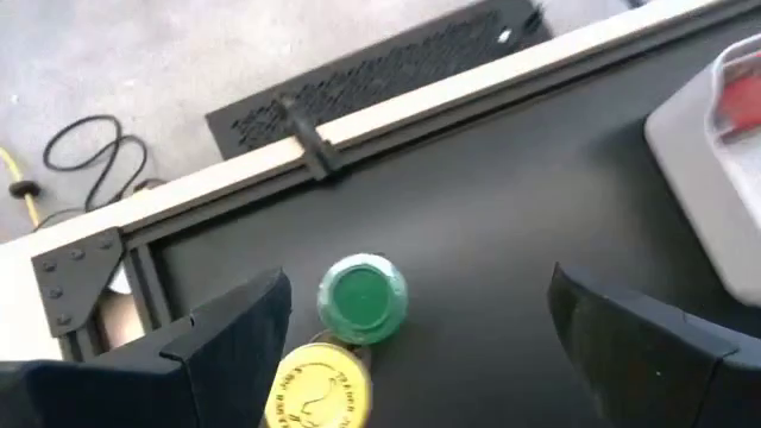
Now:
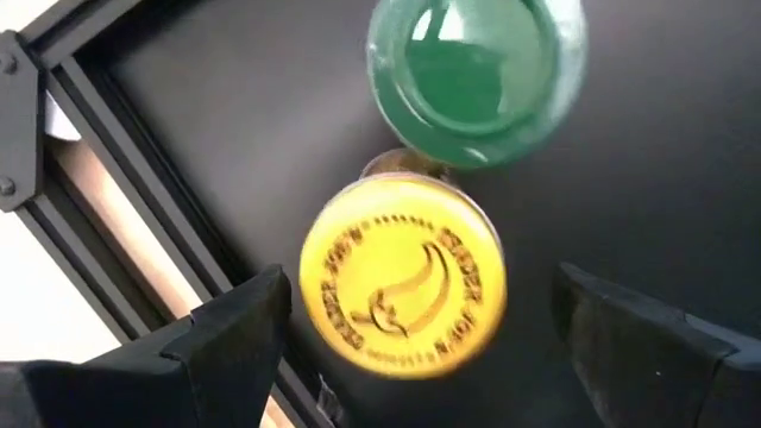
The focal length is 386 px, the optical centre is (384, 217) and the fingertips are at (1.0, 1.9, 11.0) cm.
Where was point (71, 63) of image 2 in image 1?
[144, 248]
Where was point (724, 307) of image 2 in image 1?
out of view
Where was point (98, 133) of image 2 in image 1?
[143, 291]
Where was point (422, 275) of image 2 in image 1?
[326, 395]
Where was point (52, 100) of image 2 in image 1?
[122, 268]
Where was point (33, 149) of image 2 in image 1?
[96, 296]
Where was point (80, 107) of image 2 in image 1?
[138, 274]
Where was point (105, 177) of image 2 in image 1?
[131, 320]
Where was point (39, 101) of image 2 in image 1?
[114, 267]
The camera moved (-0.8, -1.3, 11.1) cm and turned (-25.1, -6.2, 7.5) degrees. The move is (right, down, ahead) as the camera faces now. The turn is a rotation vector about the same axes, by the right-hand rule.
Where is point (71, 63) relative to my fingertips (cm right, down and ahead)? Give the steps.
In image 1: (144, 248)
Lens distortion: small
With the camera's turn undone = (144, 248) rotated by (25.1, 6.2, -7.5) degrees = (185, 106)
Shift in x = 185 - 71 = 114 px
Pixels from centre = 185 - 384 = -199 px
Depth = (focal length × move right - pixels from centre × move ahead) / shift = (386 × (-0.8) - (-199) × 11.1) / 114 = (-308.8 - (-2208.9)) / 114 = 1900.1 / 114 = 16.7 cm
Right of the camera ≈ -13.7 cm
Down from the camera ≈ -6.8 cm
Offset = (right, down, depth) - fingertips = (-13.7, -6.8, 16.7) - (1.0, 1.9, 11.0) = (-14.7, -8.7, 5.7) cm
Between the fingers? no
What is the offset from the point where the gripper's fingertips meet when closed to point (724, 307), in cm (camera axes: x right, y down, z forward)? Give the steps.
In image 1: out of view, so can't triangulate
Estimated depth ≈ 19.6 cm
Right of the camera ≈ 17.5 cm
Down from the camera ≈ 4.6 cm
Offset = (right, down, depth) - fingertips = (17.5, 4.6, 19.6) - (1.0, 1.9, 11.0) = (16.5, 2.7, 8.6) cm
Between the fingers? no
